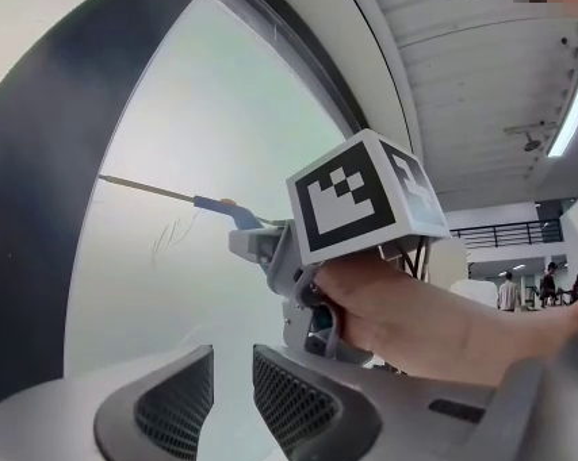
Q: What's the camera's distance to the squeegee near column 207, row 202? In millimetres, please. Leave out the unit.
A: 305
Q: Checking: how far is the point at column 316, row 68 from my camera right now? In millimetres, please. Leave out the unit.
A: 1130
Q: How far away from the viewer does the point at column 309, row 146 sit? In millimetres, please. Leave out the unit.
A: 678
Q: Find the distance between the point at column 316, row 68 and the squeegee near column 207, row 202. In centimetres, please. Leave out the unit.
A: 130.0
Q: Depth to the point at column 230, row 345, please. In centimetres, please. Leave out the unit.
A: 30.3
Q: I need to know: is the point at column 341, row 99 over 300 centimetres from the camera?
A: No.
